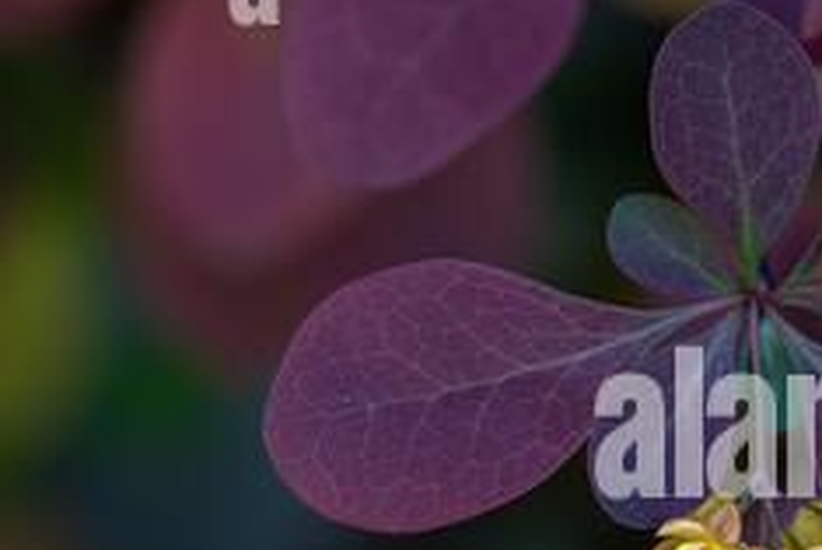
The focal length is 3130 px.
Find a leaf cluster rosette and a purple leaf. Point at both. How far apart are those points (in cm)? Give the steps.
Leaf cluster rosette: pixel (729, 289), depth ~ 22.3 cm
Purple leaf: pixel (442, 394), depth ~ 21.8 cm
Offset in the image plane ~ 2.1 cm
Depth offset = 22.3 - 21.8 = 0.5 cm
Total distance = sqrt(offset in the image plane**2 + depth offset**2) = sqrt(2.1**2 + 0.5**2) = 2.2 cm
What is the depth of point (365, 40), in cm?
24.8
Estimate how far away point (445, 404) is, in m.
0.218
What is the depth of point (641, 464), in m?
0.220
